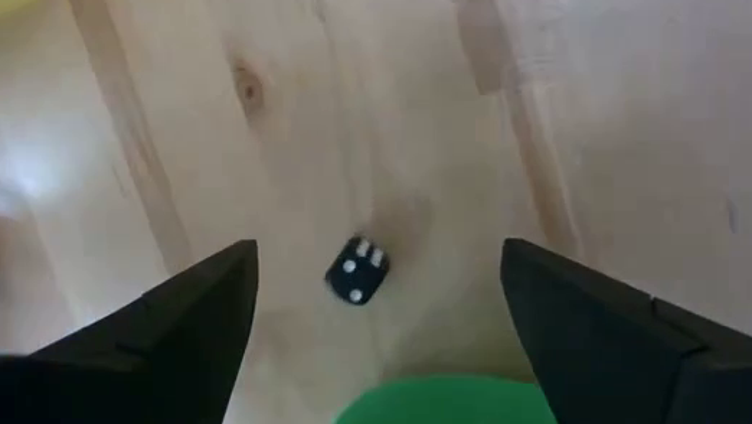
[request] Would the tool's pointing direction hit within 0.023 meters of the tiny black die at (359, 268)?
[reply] Yes
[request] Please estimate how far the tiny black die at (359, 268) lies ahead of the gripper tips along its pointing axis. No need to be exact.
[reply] 1 centimeter forward.
